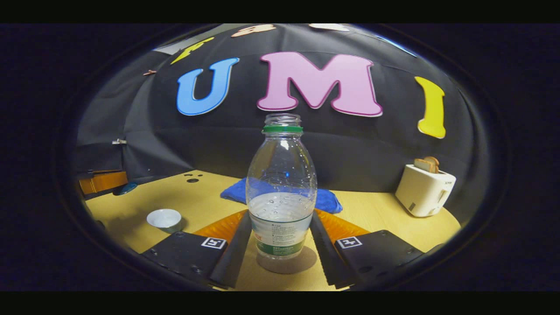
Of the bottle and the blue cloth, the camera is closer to the bottle.
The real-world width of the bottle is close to 0.06 meters.
